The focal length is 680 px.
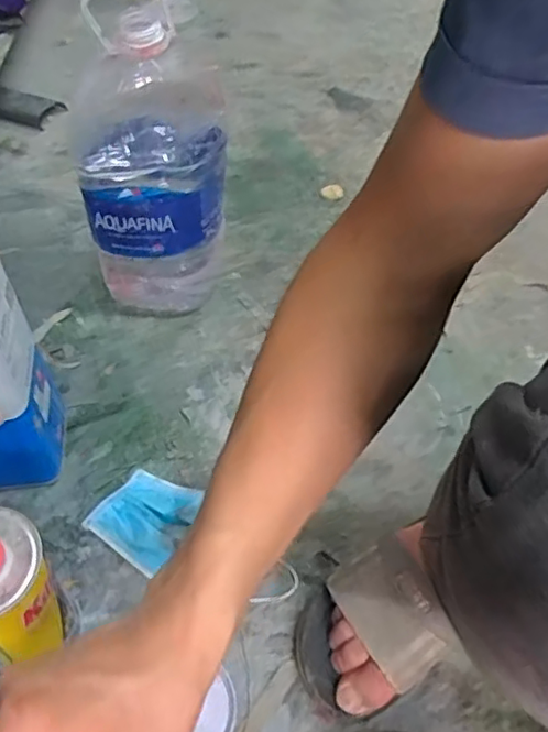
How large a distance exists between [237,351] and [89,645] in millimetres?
512

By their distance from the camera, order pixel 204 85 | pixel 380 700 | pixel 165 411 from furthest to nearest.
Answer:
1. pixel 165 411
2. pixel 204 85
3. pixel 380 700

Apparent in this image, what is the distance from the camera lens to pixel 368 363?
0.36 metres

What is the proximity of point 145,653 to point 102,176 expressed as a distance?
509 mm

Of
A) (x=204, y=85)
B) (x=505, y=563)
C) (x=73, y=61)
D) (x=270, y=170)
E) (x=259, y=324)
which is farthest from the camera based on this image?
(x=73, y=61)

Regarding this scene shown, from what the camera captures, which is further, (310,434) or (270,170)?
(270,170)

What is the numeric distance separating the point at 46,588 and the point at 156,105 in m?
0.47

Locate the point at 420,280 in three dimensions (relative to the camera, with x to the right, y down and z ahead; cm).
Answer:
(7.5, -4.5, 36.2)

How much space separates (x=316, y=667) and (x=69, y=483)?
0.980 feet

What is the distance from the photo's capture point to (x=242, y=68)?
1169mm

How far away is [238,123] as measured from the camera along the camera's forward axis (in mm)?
1075

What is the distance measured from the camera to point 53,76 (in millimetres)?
1132

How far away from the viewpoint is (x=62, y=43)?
1242 mm

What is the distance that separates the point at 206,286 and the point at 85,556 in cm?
35.6

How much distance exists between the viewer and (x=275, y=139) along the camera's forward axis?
1052 millimetres

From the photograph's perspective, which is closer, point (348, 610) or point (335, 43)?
point (348, 610)

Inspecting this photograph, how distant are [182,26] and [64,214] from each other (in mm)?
522

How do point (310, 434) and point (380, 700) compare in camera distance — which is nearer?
point (310, 434)

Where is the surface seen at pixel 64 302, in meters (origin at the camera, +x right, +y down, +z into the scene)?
(-0.268, -0.082, 0.839)

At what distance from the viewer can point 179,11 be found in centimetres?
124.9

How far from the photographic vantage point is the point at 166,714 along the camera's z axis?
11.51 inches

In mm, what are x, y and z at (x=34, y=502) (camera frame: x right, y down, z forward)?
(-246, 139, 675)

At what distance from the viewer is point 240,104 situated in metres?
1.11
